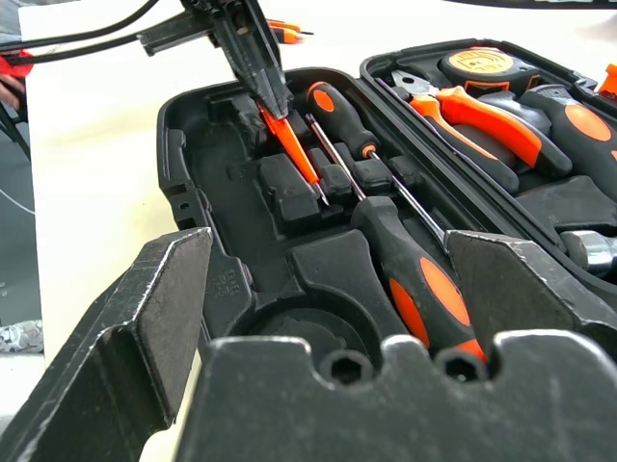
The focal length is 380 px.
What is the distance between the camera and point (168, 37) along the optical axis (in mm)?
233

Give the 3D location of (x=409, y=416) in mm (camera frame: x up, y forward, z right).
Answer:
(-21, 41, 11)

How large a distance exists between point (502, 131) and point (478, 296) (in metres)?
0.180

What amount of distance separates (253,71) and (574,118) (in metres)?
0.196

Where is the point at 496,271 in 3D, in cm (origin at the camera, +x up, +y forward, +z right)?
(-0.9, 7.9, 4.0)

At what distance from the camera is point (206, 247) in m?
0.103

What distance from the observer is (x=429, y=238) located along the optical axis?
0.187 m

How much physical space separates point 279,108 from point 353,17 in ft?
0.838

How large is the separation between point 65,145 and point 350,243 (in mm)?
226

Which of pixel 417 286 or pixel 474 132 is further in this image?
pixel 474 132

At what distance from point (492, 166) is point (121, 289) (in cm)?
19.7

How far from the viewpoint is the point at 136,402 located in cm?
6.2

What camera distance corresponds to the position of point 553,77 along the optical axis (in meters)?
0.272

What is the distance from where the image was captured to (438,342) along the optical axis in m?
0.144

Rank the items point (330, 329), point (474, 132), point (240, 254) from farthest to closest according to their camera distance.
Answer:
point (474, 132) > point (240, 254) > point (330, 329)

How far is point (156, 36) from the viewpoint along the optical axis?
0.761 feet

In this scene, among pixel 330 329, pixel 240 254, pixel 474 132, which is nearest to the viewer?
pixel 330 329

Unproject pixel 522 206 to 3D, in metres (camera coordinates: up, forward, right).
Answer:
(0.010, 0.187, 0.107)

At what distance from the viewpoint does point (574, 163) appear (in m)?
0.211

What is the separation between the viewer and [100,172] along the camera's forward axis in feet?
0.814

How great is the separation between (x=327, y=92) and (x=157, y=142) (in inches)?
4.71

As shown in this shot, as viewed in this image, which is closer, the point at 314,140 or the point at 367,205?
the point at 367,205

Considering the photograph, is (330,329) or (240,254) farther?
(240,254)
